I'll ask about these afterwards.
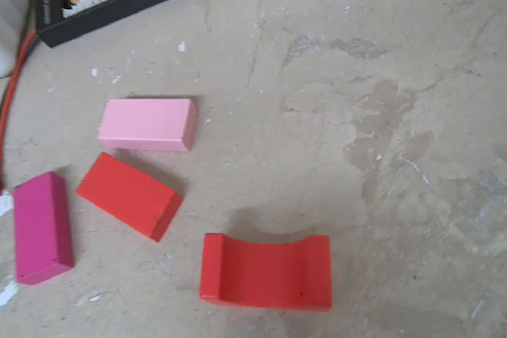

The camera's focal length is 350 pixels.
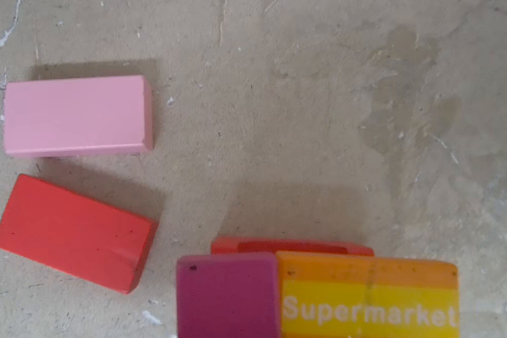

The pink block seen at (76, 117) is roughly 3.1 centimeters across.
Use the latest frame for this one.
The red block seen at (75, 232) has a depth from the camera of 14.6 centimeters.
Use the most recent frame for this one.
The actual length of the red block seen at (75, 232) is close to 6.2 centimeters.
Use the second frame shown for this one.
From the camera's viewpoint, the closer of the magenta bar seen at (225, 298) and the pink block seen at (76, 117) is the magenta bar.
